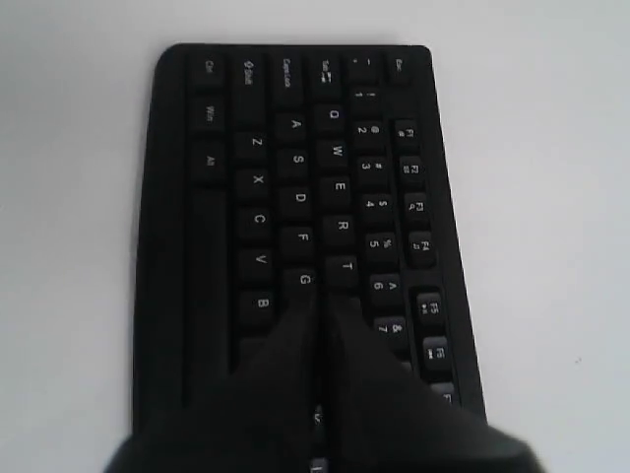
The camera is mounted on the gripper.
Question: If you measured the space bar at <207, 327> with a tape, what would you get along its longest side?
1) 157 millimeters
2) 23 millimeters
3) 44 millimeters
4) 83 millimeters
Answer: 4

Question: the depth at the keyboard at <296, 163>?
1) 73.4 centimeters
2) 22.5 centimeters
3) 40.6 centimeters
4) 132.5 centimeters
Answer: 2

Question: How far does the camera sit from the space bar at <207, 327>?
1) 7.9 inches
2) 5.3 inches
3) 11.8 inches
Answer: 1

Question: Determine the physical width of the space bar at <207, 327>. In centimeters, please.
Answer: 1.7 centimeters.

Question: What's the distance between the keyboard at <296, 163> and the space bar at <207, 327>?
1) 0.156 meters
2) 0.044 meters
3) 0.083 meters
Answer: 3

